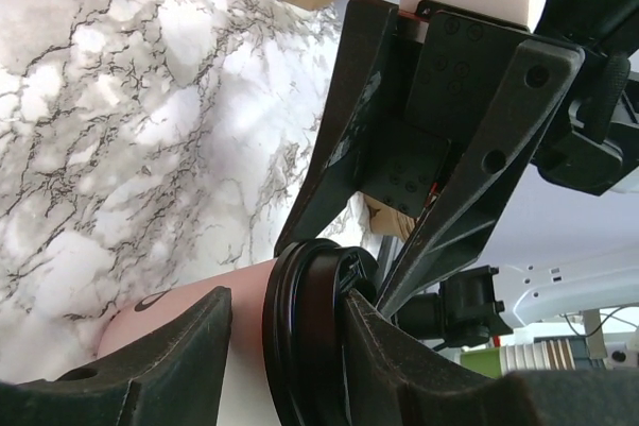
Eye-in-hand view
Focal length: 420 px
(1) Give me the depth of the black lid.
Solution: approx. 5.3 inches
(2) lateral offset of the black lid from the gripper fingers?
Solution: right 0.4 inches
